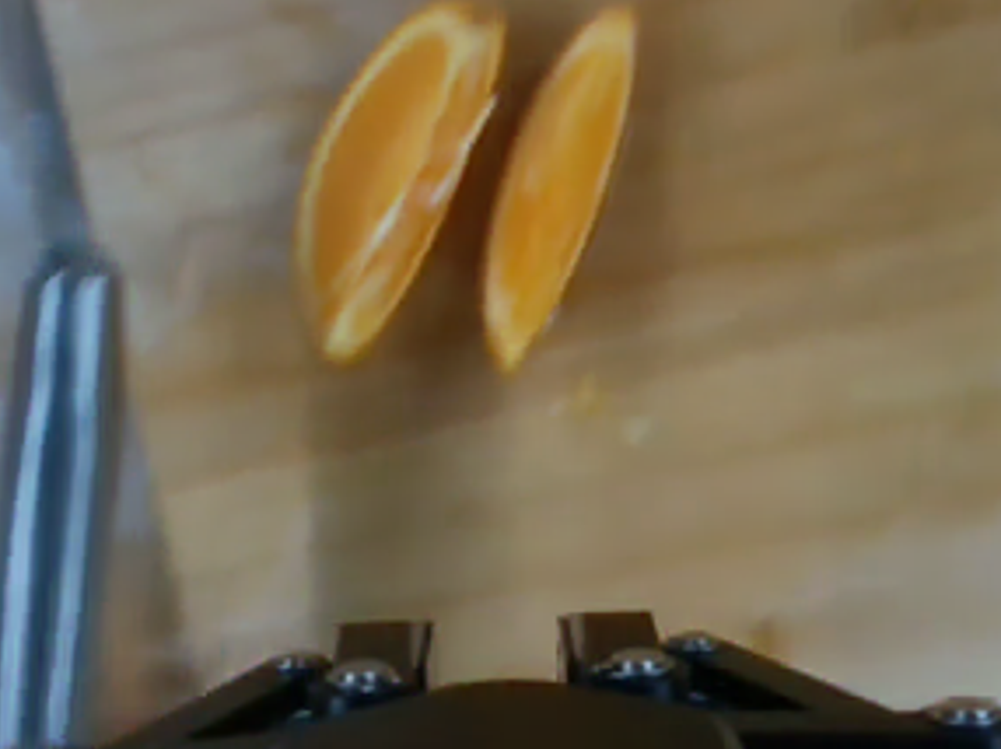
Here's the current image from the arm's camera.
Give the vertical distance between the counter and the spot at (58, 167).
0 mm
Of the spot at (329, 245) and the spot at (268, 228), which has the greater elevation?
The spot at (329, 245)
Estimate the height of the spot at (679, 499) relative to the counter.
17 mm
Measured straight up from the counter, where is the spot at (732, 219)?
17 mm
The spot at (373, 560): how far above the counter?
18 mm
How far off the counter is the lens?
381 mm
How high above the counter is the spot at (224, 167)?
17 mm
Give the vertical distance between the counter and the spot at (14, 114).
0 mm
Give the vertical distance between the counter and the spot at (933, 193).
16 mm
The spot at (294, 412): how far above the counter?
17 mm
